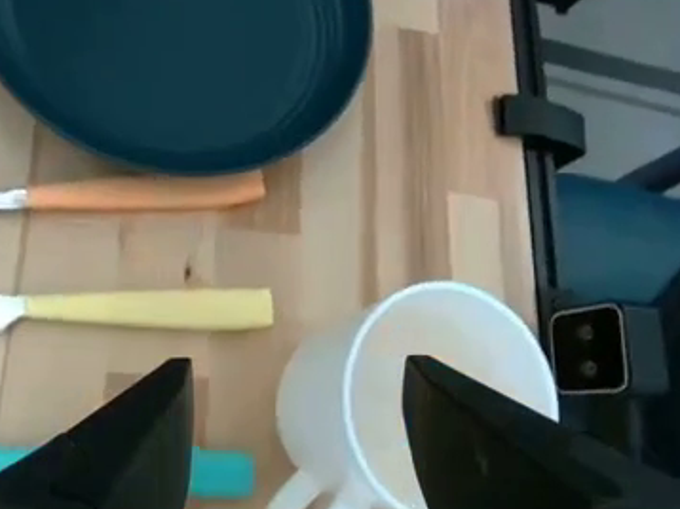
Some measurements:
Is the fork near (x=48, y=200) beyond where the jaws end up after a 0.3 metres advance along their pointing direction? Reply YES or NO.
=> NO
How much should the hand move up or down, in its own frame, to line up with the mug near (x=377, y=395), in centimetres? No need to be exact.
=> 10 centimetres down
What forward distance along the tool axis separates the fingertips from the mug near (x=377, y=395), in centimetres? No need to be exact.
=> roughly 17 centimetres
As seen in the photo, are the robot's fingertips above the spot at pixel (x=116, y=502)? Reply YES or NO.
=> YES
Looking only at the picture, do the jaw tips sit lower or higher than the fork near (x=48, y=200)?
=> lower
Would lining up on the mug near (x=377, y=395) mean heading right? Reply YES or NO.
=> YES
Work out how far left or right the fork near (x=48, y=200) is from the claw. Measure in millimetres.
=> 101 millimetres left
